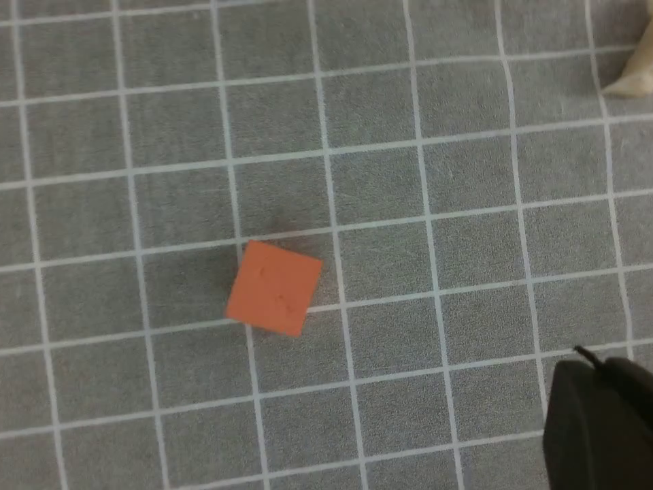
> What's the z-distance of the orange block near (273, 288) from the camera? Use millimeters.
279 mm
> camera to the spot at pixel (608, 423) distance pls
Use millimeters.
91 mm
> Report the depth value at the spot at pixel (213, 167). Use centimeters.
31.3 cm
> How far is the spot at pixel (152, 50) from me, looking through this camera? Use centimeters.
31.4 cm
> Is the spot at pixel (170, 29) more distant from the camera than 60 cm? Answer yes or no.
no
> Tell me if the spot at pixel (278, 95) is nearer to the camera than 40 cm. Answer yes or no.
yes
